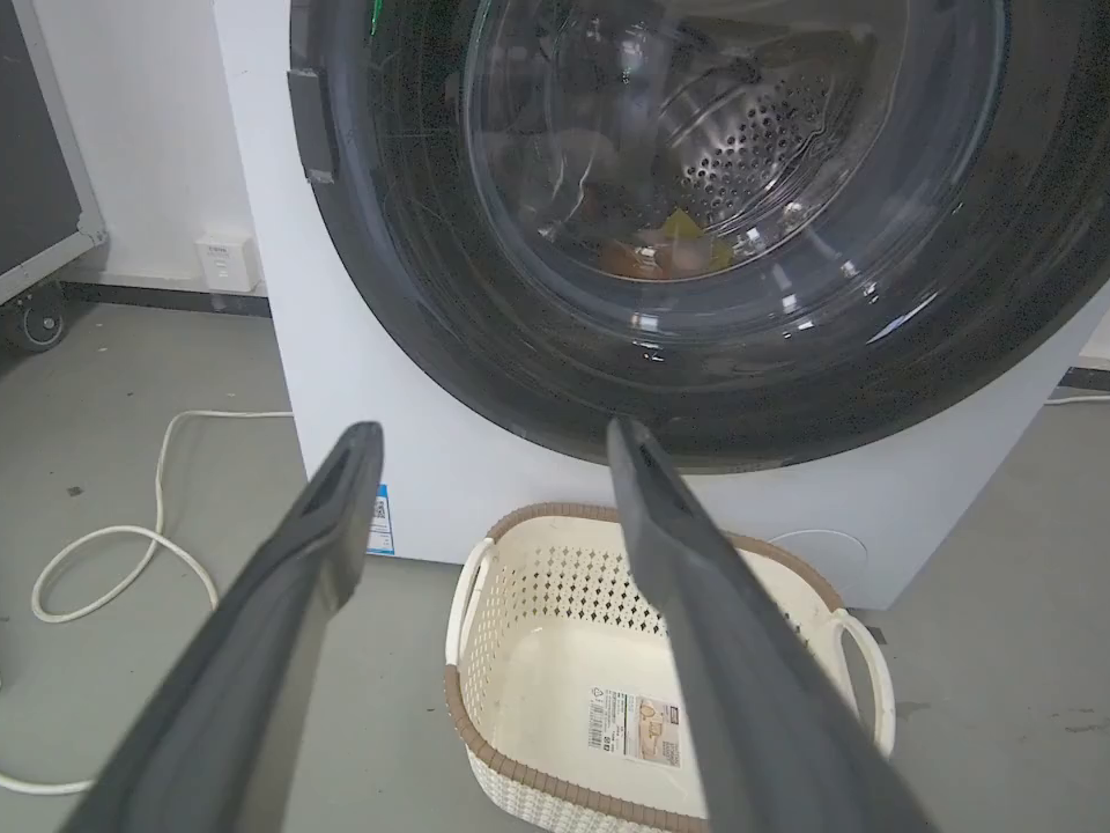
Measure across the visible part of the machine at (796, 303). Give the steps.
Physical size ~ 60.2 cm
Edge pixels: (272, 303), (1108, 303)
Size in the image = 1108 - 272 = 836 px
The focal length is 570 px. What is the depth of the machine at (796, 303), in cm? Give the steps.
Depth = focal length * physical size / size in the image = 570 * 60.2 / 836 = 41.0 cm
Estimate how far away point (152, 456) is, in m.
0.793
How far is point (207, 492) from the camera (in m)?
0.738
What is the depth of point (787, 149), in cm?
36.9
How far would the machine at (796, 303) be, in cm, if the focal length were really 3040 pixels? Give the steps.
Depth = focal length * physical size / size in the image = 3040 * 60.2 / 836 = 218.9 cm
